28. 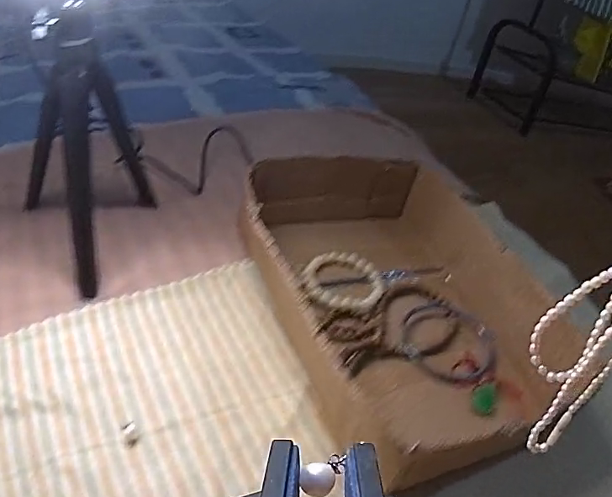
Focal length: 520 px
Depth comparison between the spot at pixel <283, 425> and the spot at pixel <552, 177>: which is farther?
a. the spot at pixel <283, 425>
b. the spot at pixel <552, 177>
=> b
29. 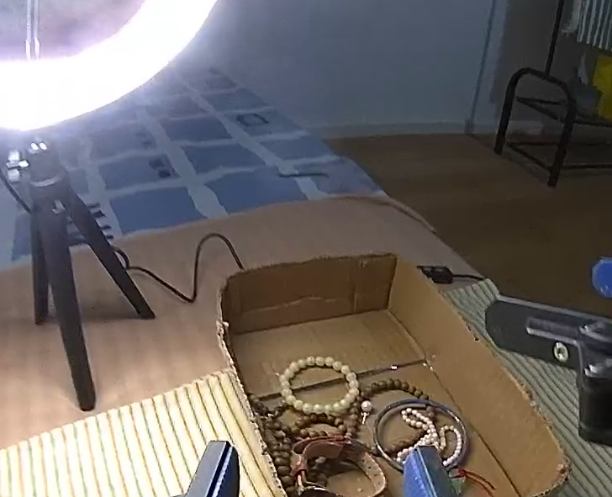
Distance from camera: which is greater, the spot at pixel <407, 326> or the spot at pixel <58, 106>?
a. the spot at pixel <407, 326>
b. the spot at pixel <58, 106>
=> a
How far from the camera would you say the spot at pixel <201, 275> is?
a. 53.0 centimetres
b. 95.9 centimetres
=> a
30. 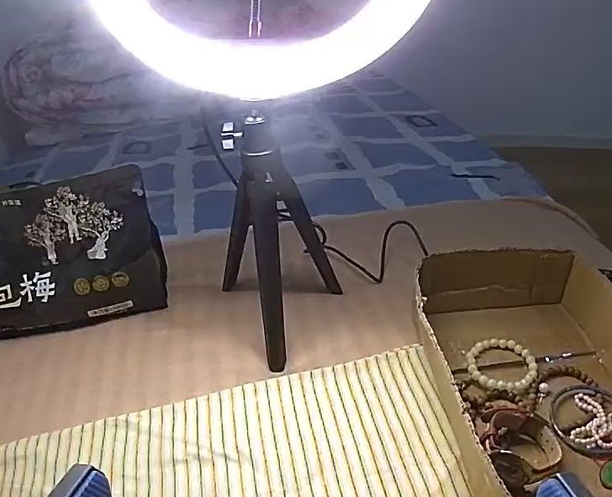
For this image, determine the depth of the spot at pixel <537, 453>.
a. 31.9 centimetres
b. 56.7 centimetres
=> a
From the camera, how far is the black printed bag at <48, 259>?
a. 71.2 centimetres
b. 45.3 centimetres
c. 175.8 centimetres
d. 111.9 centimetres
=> b
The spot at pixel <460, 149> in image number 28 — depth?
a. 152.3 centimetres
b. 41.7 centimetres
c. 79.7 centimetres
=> a
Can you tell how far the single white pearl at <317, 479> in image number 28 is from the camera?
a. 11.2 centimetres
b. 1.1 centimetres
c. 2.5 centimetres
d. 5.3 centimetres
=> a
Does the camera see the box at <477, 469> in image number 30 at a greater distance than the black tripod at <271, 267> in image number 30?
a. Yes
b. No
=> b
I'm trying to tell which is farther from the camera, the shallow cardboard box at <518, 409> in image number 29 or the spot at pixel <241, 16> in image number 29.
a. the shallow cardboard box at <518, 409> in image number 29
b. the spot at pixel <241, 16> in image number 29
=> b
